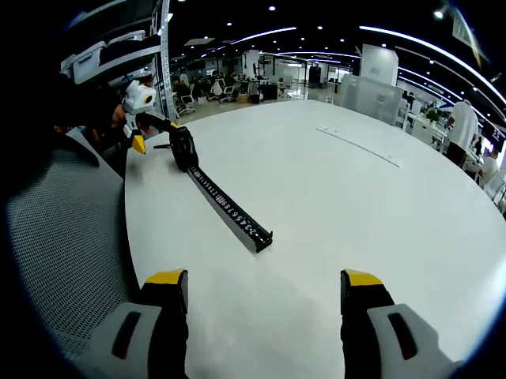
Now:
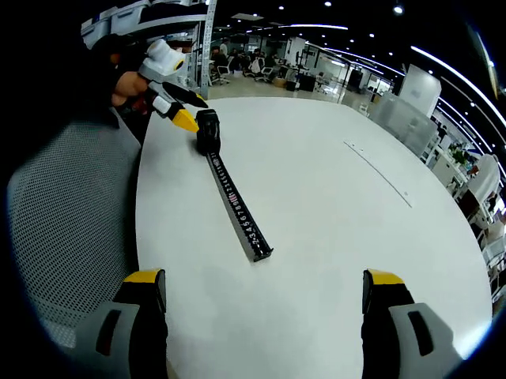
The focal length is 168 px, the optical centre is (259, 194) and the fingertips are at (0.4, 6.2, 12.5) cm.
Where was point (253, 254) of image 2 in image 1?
[254, 244]
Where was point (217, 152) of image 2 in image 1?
[196, 165]
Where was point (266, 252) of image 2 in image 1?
[267, 238]
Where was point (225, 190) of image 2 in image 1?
[211, 195]
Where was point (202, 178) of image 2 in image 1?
[187, 192]
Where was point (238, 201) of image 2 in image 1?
[226, 201]
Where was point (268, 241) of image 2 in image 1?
[264, 227]
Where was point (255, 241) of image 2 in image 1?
[252, 231]
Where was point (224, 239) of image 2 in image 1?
[221, 238]
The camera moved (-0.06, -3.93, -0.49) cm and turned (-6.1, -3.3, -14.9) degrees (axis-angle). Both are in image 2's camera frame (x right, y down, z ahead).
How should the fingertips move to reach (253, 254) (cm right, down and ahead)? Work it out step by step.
In image 1: (254, 244)
Lens distortion: small
Corrected for the turn = (254, 244) rotated by (6.1, 3.3, 14.9) degrees = (254, 224)
Disparity in y = 224 - 254 = -30 px
Pixels from centre = 224 - 194 = 30 px
Depth = (focal length * move down - pixels from centre * move ahead) / disparity = (168 * (-3.93) - 30 * (-0.49)) / (-30) = (-660.24 - (-14.7)) / (-30) = -645.54 / (-30) = 21.5 cm
Right of the camera ≈ -0.7 cm
Down from the camera ≈ 8.0 cm
From the fingertips = (right, down, depth) - fingertips = (-0.7, 8.0, 21.5) - (0.4, 6.2, 12.5) = (-1.1, 1.8, 9.0) cm
Is that point where the fingertips would close? no
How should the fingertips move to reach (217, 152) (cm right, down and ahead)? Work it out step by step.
In image 1: (196, 165)
Lens distortion: too large to triangulate
Depth by eye ≈ 32.9 cm
Right of the camera ≈ -8.7 cm
Down from the camera ≈ -8.5 cm
From the fingertips = (right, down, depth) - fingertips = (-8.7, -8.5, 32.9) - (0.4, 6.2, 12.5) = (-9.1, -14.7, 20.4) cm
Is that point where the fingertips would close? no
